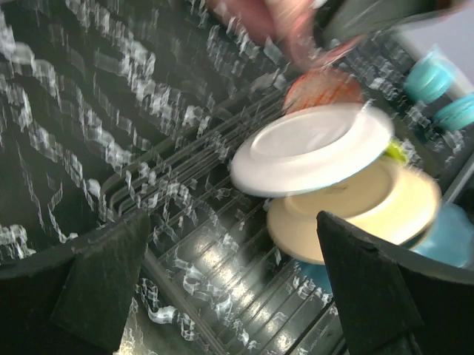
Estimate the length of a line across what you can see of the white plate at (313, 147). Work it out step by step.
Real span ≈ 20.3 cm
Edge pixels: (231, 175), (391, 122)
Span in pixels = √((391 − 231)² + (175 − 122)²) = 169 px
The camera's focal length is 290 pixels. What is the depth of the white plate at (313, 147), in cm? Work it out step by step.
Depth = focal length × real span ÷ span in pixels = 290 × 20.3 ÷ 169 = 34.8 cm
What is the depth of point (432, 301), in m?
0.06
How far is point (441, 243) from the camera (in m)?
0.30
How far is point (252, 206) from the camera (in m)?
0.44
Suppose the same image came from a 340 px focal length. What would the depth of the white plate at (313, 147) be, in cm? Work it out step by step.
Depth = focal length × real span ÷ span in pixels = 340 × 20.3 ÷ 169 = 40.8 cm
